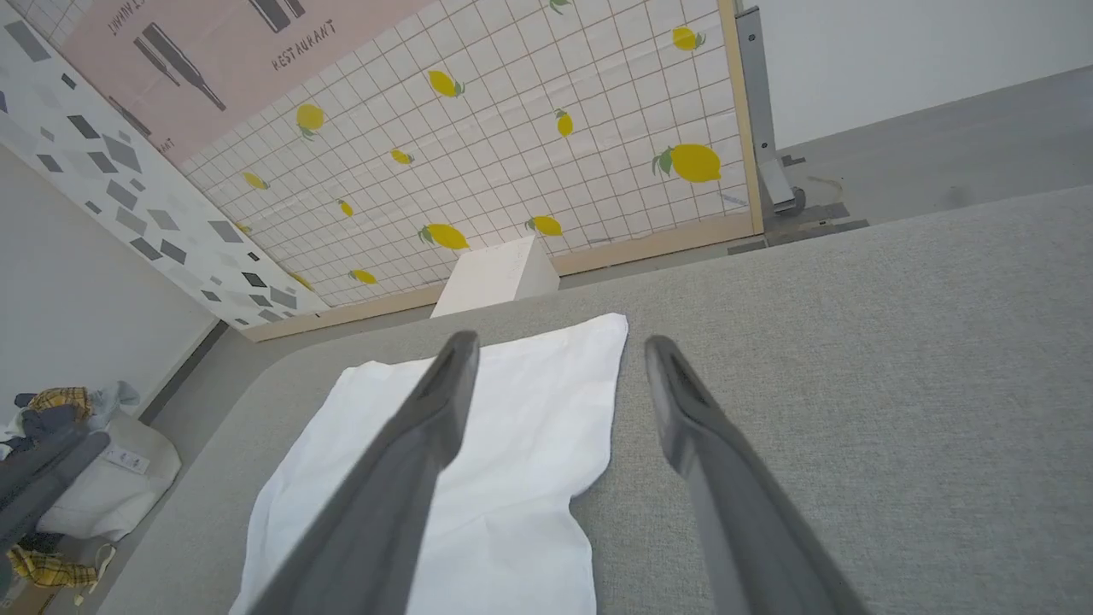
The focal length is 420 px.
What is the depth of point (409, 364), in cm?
45.2
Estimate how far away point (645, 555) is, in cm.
22.7
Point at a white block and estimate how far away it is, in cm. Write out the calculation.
Location: (506, 272)
Edge pixels: (445, 284), (550, 262)
Size in pixels = sqrt((550 - 445)**2 + (284 - 262)**2) = 107 px
Real size ~ 25.7 cm
Distance = focal length * real size / size in pixels = 420 * 25.7 / 107 = 100.9 cm
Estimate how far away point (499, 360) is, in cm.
39.1
